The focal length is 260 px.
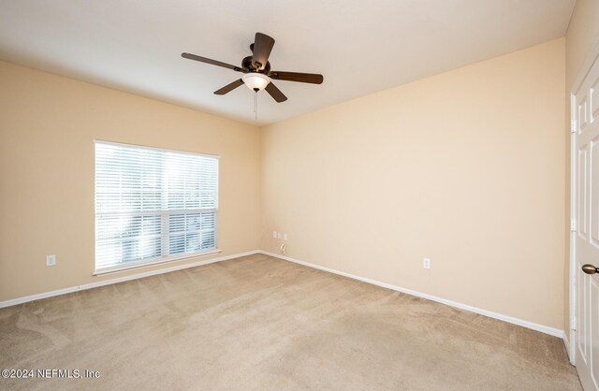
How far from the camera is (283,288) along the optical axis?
3438mm

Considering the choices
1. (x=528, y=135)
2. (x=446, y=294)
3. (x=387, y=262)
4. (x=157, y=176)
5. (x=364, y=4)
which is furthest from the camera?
(x=157, y=176)

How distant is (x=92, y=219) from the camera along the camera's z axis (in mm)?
3441

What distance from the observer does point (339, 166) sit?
4.08 meters

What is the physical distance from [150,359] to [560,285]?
11.6 feet

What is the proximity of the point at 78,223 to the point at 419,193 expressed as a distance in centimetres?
438

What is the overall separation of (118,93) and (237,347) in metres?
3.70

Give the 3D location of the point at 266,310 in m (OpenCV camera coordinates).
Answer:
(-0.36, 1.25, 2.80)

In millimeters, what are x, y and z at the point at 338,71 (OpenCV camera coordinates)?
(450, -1437, 2973)

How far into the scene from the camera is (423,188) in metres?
3.14

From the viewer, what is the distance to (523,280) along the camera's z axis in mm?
2465

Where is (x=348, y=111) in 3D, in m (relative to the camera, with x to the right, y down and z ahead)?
(0.75, -1.28, 3.94)

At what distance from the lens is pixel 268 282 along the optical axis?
369 centimetres

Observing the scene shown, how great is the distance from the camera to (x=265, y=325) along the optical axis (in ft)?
8.10

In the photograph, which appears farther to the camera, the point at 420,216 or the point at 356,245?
the point at 356,245

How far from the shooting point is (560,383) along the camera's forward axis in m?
1.72

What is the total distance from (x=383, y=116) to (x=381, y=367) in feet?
9.55

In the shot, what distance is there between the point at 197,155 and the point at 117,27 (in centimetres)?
243

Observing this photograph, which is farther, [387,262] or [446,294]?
[387,262]

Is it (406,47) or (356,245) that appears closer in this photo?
(406,47)

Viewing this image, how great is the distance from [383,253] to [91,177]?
4065 mm

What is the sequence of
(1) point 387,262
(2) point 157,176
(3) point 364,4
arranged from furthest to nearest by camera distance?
(2) point 157,176
(1) point 387,262
(3) point 364,4

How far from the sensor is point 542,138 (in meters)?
2.37
